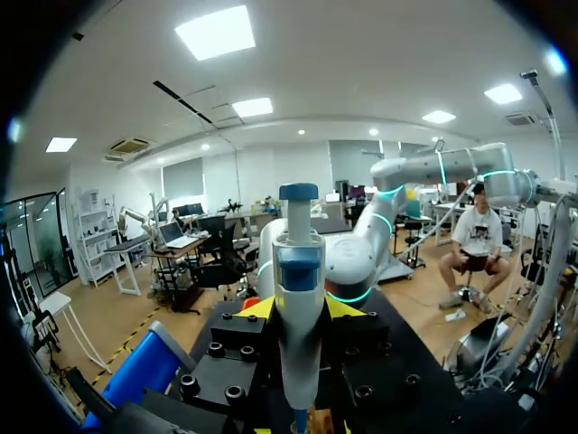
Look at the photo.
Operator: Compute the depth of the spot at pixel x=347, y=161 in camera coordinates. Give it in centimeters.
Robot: 521.4 cm
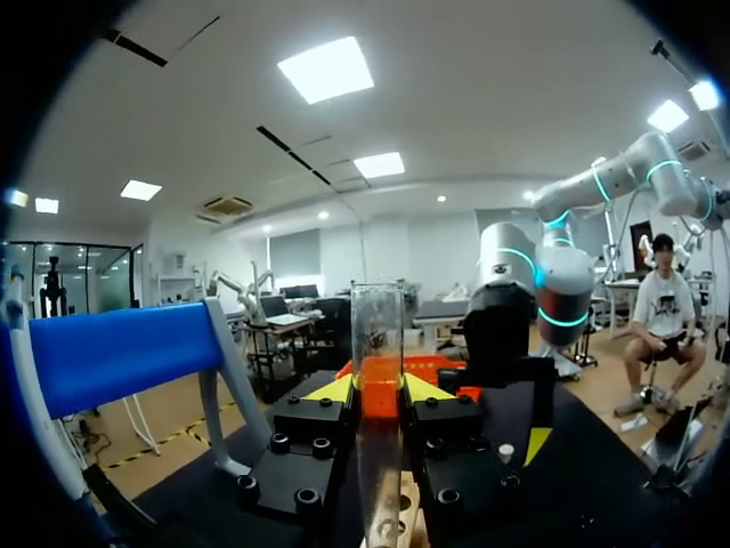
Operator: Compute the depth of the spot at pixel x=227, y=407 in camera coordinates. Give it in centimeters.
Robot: 173.9 cm
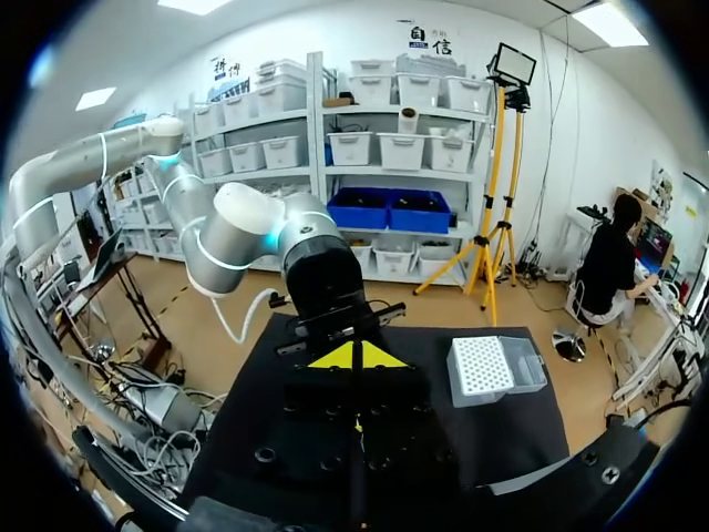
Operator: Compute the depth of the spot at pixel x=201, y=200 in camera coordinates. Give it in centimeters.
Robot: 33.2 cm
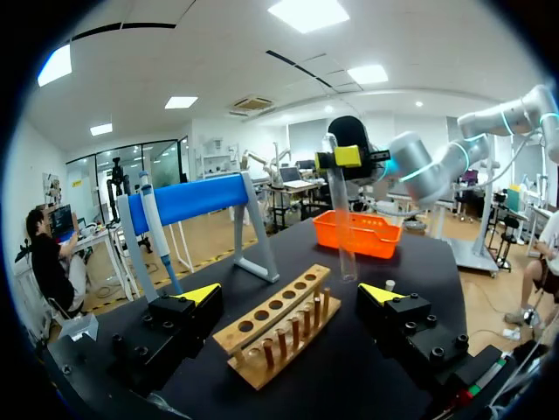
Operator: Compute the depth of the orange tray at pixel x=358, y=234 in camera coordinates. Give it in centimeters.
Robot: 53.8 cm
